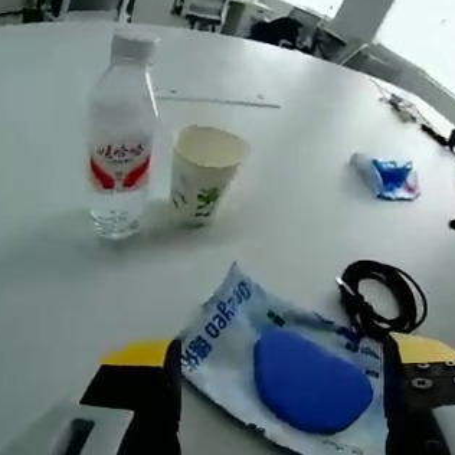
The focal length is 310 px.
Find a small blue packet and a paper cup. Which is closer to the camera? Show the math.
Small blue packet: pixel (392, 180), depth ≈ 53.6 cm
Paper cup: pixel (209, 154), depth ≈ 30.5 cm
Depths: 30.5 < 53.6
Answer: paper cup
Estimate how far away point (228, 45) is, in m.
0.882
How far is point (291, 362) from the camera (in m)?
0.220
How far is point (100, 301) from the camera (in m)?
0.205
